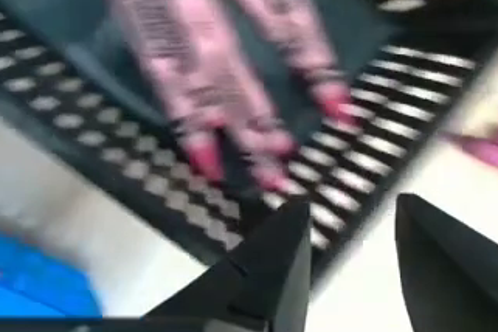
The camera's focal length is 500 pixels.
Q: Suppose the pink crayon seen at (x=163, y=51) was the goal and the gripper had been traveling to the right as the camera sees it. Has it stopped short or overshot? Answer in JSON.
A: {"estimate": "overshot"}
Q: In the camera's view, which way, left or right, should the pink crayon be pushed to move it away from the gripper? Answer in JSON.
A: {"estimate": "left"}
